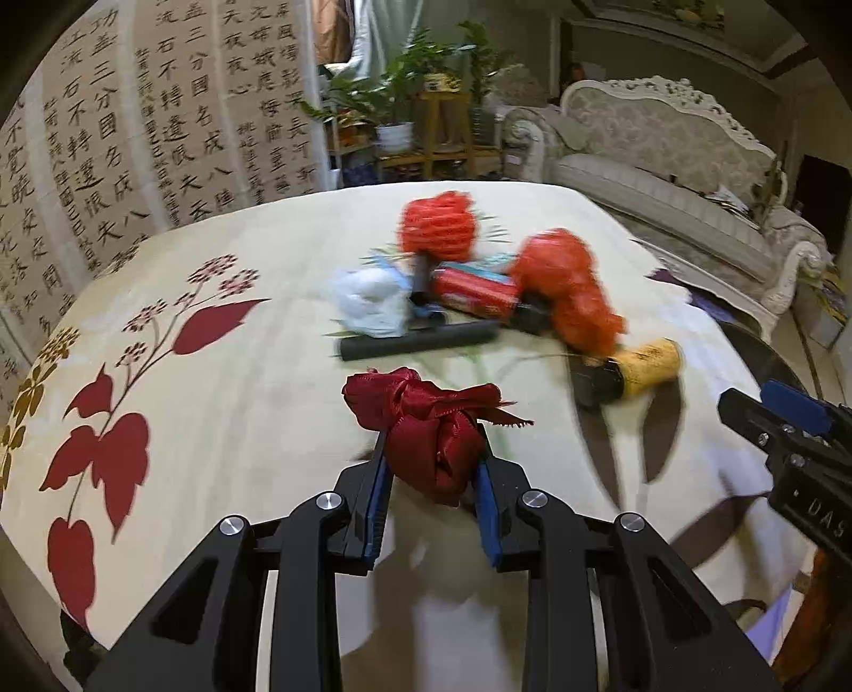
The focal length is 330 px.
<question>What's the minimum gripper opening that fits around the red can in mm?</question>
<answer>23 mm</answer>
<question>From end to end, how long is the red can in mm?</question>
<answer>53 mm</answer>
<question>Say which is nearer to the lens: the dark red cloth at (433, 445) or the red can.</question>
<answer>The dark red cloth</answer>
